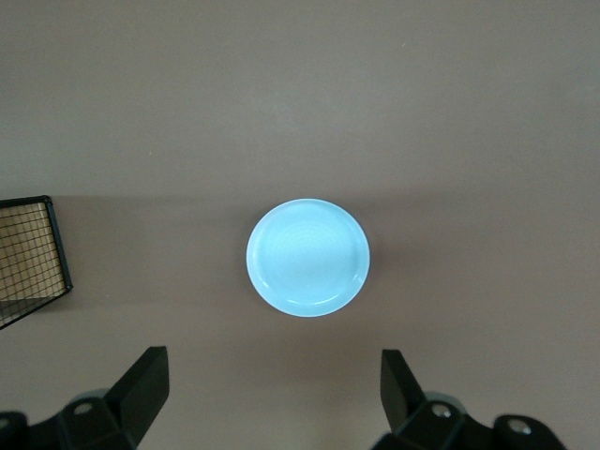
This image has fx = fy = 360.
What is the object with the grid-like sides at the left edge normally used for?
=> Holding or storing items
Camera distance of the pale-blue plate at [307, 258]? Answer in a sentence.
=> The camera is 560 millimeters from the pale-blue plate at [307, 258].
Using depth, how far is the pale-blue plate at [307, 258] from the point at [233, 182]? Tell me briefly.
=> About 161 millimeters apart.
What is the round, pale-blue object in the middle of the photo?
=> A plate
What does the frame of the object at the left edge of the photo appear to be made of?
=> It appears to be made of dark metal wire.
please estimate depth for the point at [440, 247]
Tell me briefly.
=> Roughly 550 millimeters from the viewpoint.
